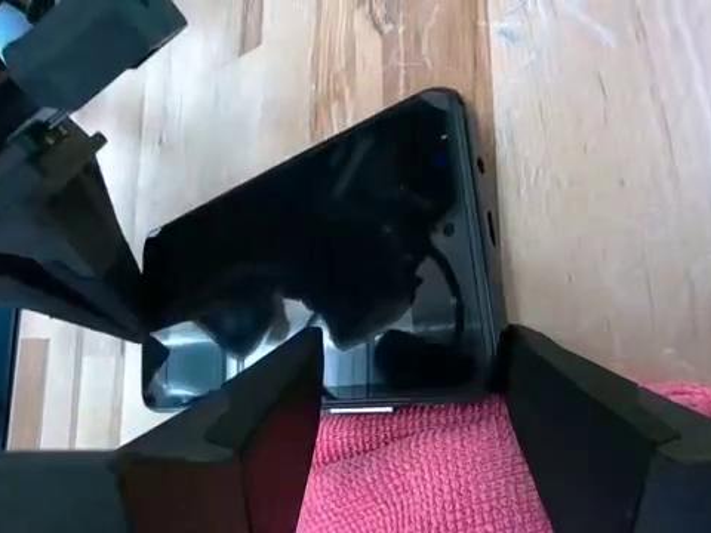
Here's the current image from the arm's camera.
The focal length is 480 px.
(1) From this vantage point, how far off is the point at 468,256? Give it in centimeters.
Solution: Its depth is about 11 centimeters.
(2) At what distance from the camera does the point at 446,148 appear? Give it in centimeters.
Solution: I'd say 12 centimeters.
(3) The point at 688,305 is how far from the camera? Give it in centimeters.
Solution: It's about 9 centimeters away.
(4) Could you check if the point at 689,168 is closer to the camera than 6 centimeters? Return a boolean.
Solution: false
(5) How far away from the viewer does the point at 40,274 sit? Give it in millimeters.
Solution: The camera is 164 millimeters from the point at 40,274.
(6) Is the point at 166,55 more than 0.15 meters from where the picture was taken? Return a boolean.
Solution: true
